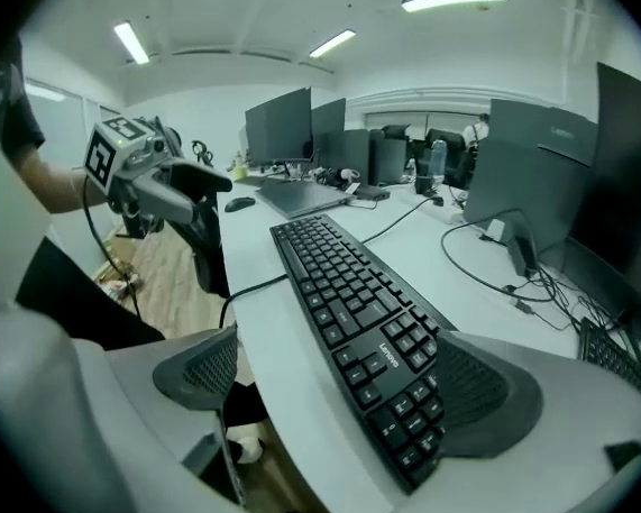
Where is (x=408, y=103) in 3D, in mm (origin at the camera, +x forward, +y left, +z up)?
(2304, -1666, 2931)

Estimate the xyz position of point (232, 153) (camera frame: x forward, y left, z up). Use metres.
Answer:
(2.954, 1.839, 2.113)

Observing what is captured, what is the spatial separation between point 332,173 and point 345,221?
39.1cm

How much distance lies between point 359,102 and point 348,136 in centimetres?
395.3

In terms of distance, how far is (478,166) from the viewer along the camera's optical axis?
11.92 inches

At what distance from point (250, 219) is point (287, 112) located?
0.65 metres

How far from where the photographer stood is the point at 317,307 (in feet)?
0.65

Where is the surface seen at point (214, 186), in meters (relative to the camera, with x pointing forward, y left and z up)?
(0.234, 0.169, 0.109)

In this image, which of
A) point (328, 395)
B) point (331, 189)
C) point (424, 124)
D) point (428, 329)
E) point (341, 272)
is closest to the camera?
point (328, 395)

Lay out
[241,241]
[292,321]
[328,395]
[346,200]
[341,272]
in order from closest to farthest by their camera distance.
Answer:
[328,395], [292,321], [341,272], [241,241], [346,200]

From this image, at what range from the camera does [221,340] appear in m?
0.07

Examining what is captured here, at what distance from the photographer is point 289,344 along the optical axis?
0.18 meters

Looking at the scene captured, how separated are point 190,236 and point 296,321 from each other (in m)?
0.59

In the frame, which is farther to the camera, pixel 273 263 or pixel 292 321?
pixel 273 263

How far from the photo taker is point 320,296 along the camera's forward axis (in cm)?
21.1

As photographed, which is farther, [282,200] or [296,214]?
[282,200]

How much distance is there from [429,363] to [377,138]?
732 millimetres

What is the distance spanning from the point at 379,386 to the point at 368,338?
0.158 feet

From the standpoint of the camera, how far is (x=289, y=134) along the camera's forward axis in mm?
745

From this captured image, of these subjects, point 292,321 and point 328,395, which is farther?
point 292,321

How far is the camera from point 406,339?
153 millimetres

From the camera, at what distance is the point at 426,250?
1.028ft

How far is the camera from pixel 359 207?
1.702ft
